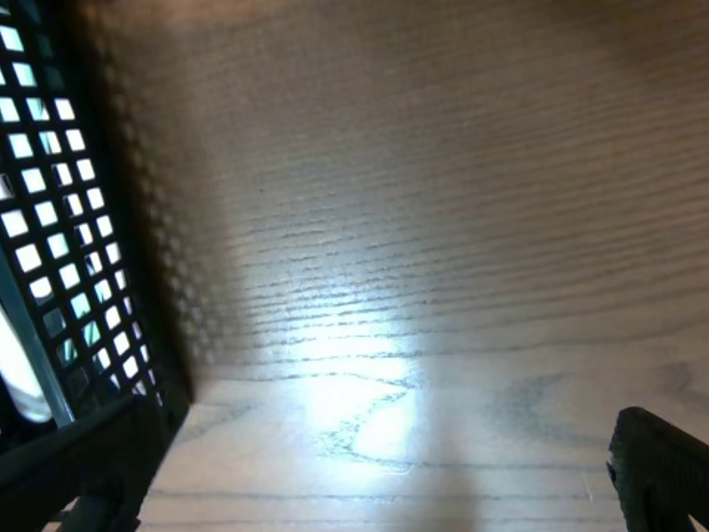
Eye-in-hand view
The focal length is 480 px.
1. I'd like to know which is nearer the camera: the surface at (365, 312) or the surface at (520, 116).
The surface at (520, 116).
2. What's the depth of the surface at (207, 312) in this frame? Report lengths in cm.
24.9 cm.
3. depth check: the surface at (396, 430) vs the surface at (273, 39), which is farther
The surface at (396, 430).
4. Estimate how far from the lens the surface at (446, 401) is. Report lengths in cm.
24.3 cm.
5. how far the surface at (520, 116) from the surface at (446, 401)
Report lengths in cm.
14.2 cm.
6. Next, the distance between the surface at (622, 348) and the surface at (396, 430). Report lengths in cm.
12.0 cm.
